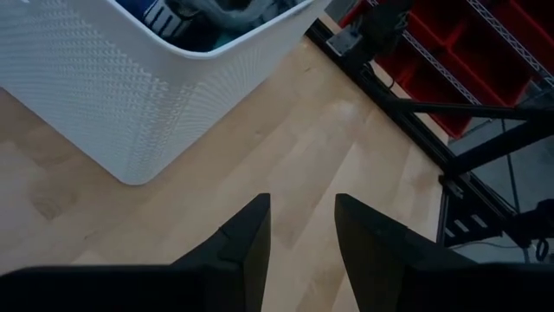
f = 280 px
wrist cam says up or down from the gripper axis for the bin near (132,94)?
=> up
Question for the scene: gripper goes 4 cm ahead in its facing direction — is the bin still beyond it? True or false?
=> true
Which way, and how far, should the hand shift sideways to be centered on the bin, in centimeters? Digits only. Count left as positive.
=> +10.0
